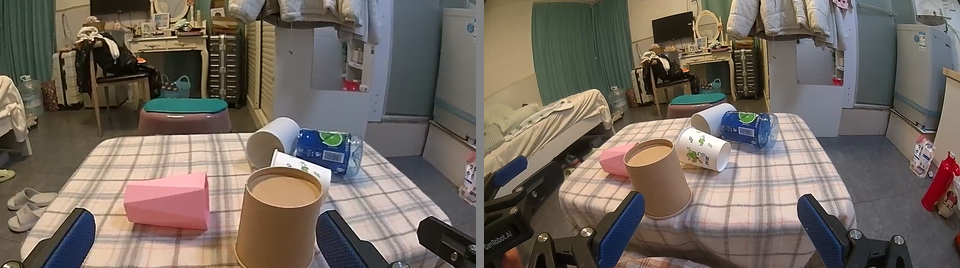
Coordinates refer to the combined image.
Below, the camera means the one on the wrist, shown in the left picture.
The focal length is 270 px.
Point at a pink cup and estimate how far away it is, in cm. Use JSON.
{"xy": [168, 200], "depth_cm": 29.2}
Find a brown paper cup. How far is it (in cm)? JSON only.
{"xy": [279, 229], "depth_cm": 21.6}
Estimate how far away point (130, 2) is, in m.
2.614
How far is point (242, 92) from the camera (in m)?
2.642
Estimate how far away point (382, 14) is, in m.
1.205
